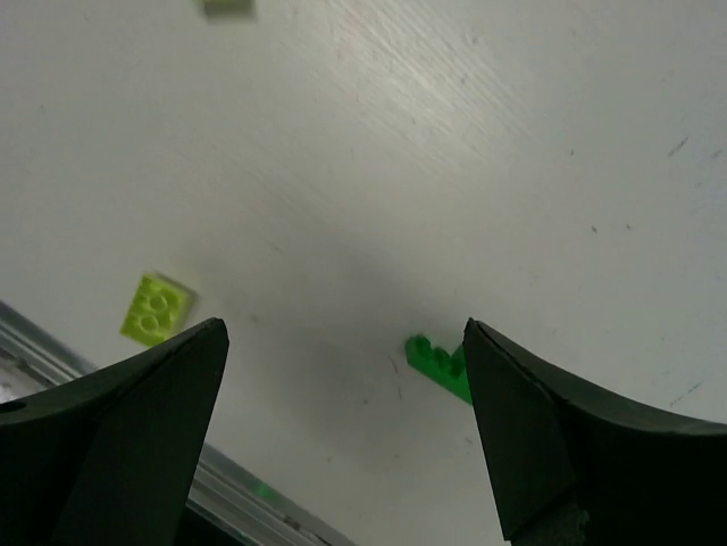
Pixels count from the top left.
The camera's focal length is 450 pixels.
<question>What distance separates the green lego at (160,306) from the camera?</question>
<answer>291 millimetres.</answer>
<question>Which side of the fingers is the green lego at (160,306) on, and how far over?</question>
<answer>128 millimetres left.</answer>
